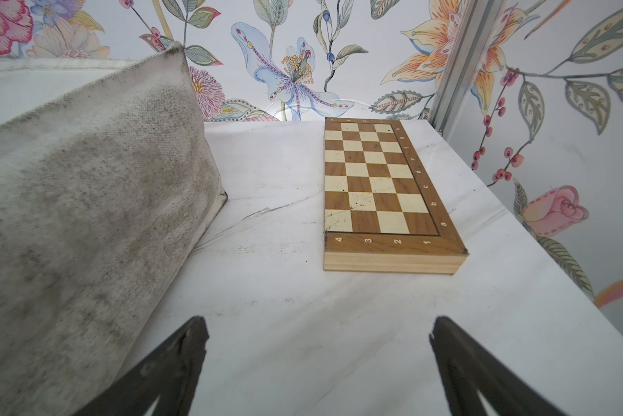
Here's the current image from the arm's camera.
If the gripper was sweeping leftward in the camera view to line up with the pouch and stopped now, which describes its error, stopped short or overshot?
stopped short

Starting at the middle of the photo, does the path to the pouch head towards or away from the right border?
away from

